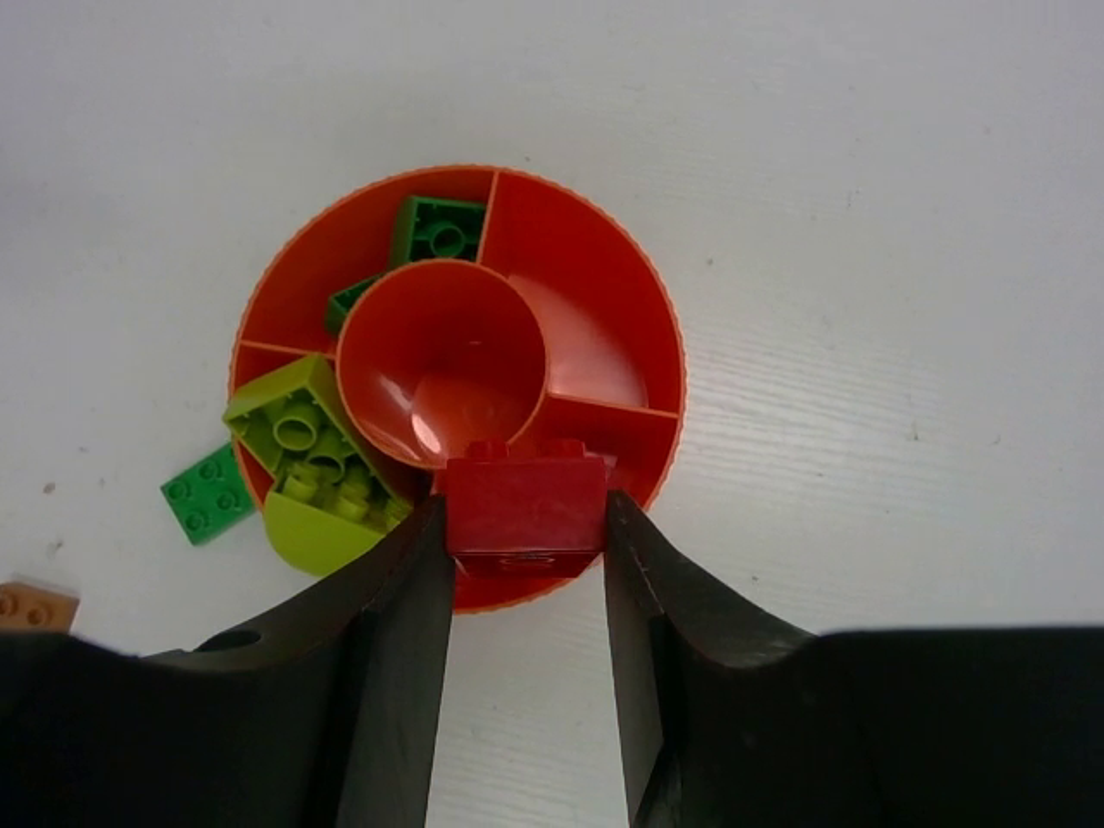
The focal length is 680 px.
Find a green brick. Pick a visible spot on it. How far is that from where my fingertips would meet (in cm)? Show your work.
Where the fingertips would meet: pixel (531, 507), depth ≈ 14.9 cm
Green brick: pixel (209, 499), depth ≈ 30.1 cm
Forward = object depth - fingertip depth = 30.1 - 14.9 = 15.2 cm
Right of the fingertips ≈ -14.8 cm
Down from the fingertips ≈ 1.6 cm
Distance = √(forward² + right² + down²) = √(15.2² + (-14.8)² + 1.6²) = 21.3 cm
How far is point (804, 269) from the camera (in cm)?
32.2
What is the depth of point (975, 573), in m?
0.301
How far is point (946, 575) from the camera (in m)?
0.301
